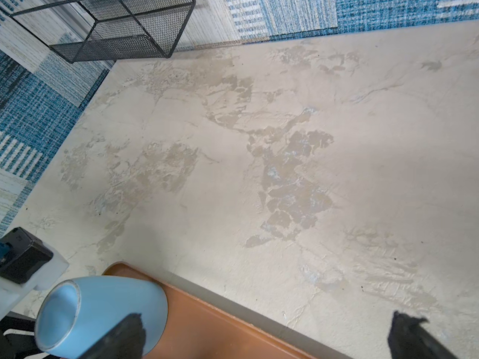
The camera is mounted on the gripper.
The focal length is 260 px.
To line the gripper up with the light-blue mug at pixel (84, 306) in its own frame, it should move 17cm to the left and 12cm down.
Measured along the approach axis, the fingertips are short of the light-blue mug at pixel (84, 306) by 11cm.
